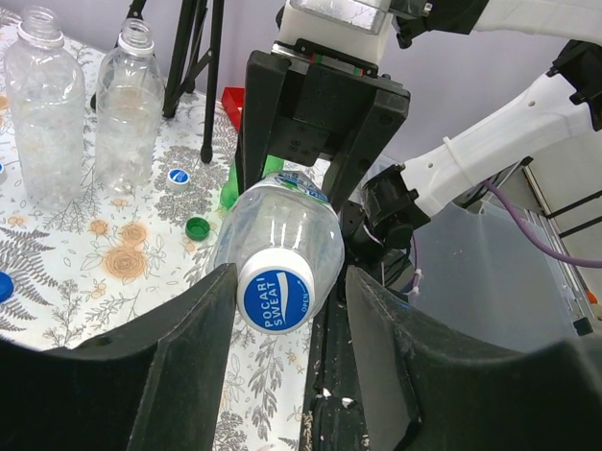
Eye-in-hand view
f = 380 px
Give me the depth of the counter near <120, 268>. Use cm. About 41.4 cm
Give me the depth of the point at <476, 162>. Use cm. About 43.0 cm
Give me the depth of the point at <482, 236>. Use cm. About 76.1 cm
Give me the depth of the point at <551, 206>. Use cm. About 259.3 cm
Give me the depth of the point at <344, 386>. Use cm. About 44.3 cm
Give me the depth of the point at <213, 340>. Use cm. About 10.7 cm
